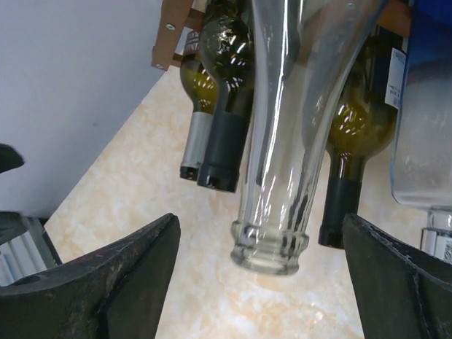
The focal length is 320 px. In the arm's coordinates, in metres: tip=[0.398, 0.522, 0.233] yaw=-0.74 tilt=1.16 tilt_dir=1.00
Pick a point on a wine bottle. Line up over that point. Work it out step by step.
Wine bottle: pixel (227, 49)
Spot straight below the gripper: (260, 219)
Error right in the image: about -0.040 m
Error up in the image: about 0.126 m
Image right, in the arm's axes = (cos(yaw), sin(yaw)) = (cos(-0.74), sin(-0.74)) = (0.738, -0.674)
Image up, in the arm's axes = (-sin(yaw), cos(yaw)) = (0.674, 0.738)
Move = error right * image right + error up * image up = -0.040 * (0.738, -0.674) + 0.126 * (0.674, 0.738) = (0.055, 0.120) m
Target = tip + move = (0.398, 0.522) + (0.055, 0.120) = (0.453, 0.642) m
Distance to move = sqrt(0.055^2 + 0.120^2) = 0.132 m
Lined up before the move (within 0.02 m)? 0.132 >= 0.02, so no
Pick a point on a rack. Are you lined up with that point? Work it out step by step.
Rack: pixel (181, 17)
Spot straight below the gripper: (260, 219)
Error right in the image: about -0.082 m
Error up in the image: about 0.169 m
Image right, in the arm's axes = (cos(yaw), sin(yaw)) = (cos(-0.74), sin(-0.74)) = (0.738, -0.674)
Image up, in the arm's axes = (-sin(yaw), cos(yaw)) = (0.674, 0.738)
Move = error right * image right + error up * image up = -0.082 * (0.738, -0.674) + 0.169 * (0.674, 0.738) = (0.053, 0.180) m
Target = tip + move = (0.398, 0.522) + (0.053, 0.180) = (0.451, 0.702) m
Distance to move = sqrt(0.053^2 + 0.180^2) = 0.188 m
Lined up (within 0.02 m)? 0.188 >= 0.02, so no
